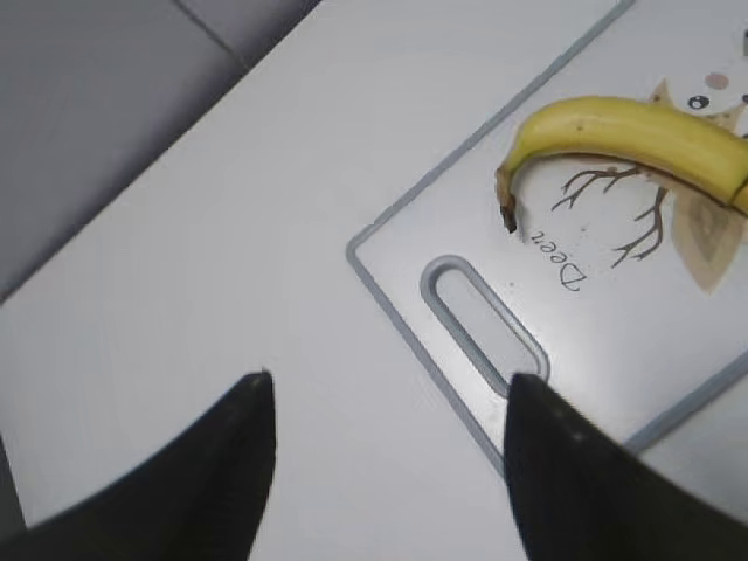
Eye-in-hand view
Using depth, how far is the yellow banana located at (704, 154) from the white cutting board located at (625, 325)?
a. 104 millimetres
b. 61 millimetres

a

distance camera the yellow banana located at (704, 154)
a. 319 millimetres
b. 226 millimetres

a

